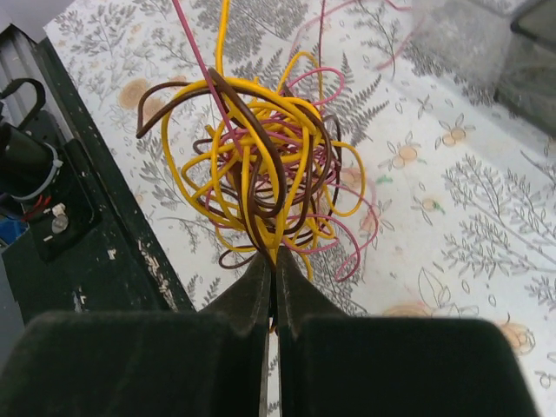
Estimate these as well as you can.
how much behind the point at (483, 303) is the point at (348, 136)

Measured from the camera, the point at (348, 136) sits behind the point at (483, 303) by 6.9 centimetres.

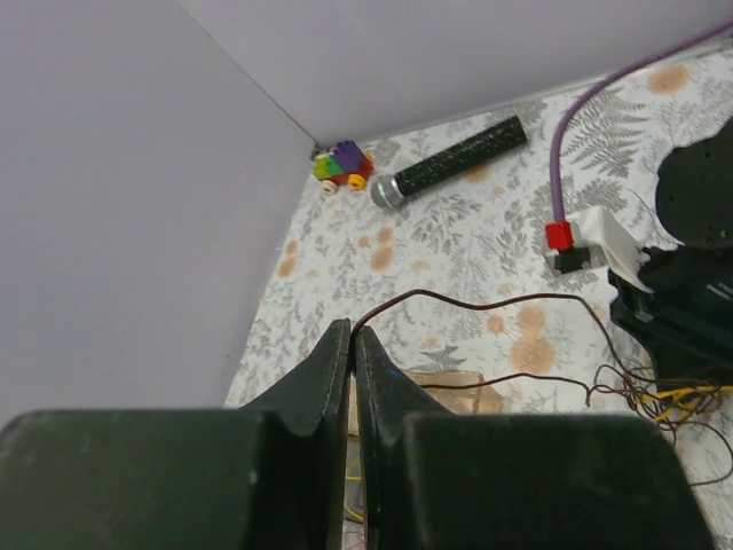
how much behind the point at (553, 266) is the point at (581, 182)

Measured from the camera, the point at (581, 182) sits behind the point at (553, 266) by 19.0 centimetres.

